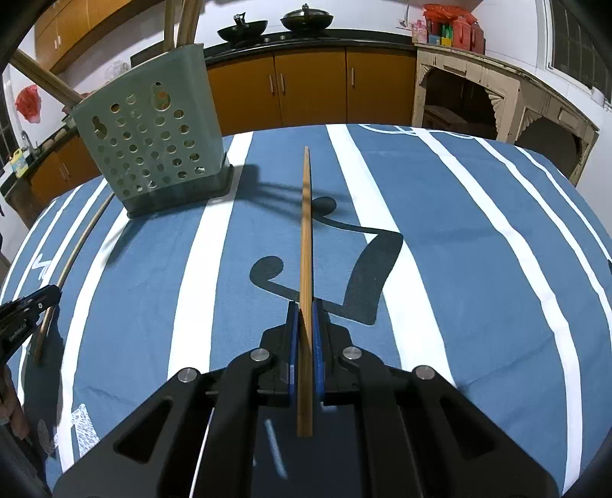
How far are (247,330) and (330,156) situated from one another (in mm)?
197

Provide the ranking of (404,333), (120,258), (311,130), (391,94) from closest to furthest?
(404,333)
(120,258)
(311,130)
(391,94)

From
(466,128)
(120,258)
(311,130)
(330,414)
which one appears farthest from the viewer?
(466,128)

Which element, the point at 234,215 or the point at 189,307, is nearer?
the point at 189,307

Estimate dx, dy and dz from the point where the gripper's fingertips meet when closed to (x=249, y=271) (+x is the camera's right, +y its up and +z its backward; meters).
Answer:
(-0.038, 0.022, -0.021)

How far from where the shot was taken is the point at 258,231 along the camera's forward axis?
0.17 m

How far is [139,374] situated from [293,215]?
16.0 cm

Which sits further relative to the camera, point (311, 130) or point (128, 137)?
point (311, 130)

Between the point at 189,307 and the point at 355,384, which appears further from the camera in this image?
the point at 189,307

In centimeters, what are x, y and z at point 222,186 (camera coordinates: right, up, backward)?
(-7.8, 5.8, -20.5)

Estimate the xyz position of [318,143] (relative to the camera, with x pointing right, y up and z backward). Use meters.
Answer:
(0.016, 0.127, -0.265)

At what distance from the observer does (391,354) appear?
11.0 cm

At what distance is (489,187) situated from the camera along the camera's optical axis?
0.20 metres

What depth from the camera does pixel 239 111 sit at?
1129 mm

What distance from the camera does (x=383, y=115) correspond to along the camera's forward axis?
1183 mm

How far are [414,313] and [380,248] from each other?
5.2 cm

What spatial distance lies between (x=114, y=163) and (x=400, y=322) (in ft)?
0.87

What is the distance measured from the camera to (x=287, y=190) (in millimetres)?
205

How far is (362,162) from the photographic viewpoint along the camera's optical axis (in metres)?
0.23

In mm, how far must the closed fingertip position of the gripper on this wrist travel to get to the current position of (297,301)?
10

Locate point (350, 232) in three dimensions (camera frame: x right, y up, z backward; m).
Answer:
(0.032, 0.011, -0.167)

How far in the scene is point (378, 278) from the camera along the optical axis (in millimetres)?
141

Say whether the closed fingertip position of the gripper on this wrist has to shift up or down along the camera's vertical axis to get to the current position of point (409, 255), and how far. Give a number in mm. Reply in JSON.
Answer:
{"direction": "up", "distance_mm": 32}

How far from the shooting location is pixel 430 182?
20.5 centimetres

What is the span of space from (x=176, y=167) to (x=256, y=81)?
3.834ft

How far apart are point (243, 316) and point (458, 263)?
148 millimetres

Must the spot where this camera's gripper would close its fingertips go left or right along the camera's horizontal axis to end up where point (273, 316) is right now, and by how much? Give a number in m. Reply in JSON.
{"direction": "left", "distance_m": 0.019}
